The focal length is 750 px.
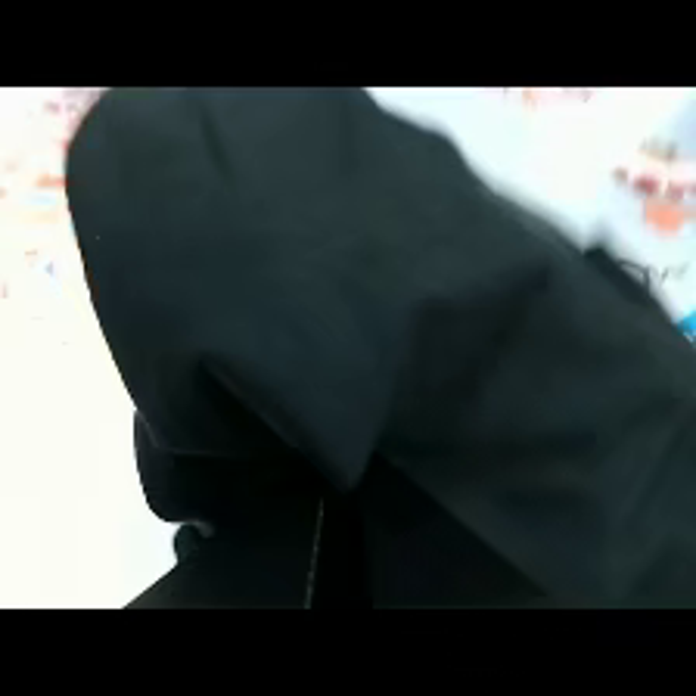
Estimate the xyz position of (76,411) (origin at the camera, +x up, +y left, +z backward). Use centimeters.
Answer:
(-4.2, 20.1, -60.4)

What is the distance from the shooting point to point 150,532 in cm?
56.6

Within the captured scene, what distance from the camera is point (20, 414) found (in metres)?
0.609

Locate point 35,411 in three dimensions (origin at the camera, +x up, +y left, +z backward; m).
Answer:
(-0.042, 0.236, -0.610)

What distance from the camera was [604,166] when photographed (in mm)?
738

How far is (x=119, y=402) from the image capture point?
61.7cm

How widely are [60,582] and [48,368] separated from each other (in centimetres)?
18.1

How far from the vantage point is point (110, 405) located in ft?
2.015

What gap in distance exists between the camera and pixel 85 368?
0.628m

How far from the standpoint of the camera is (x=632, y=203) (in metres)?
0.719

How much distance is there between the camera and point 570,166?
737 millimetres

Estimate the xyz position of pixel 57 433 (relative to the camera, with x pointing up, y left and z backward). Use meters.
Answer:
(-0.059, 0.213, -0.596)

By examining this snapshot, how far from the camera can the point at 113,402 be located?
2.021ft
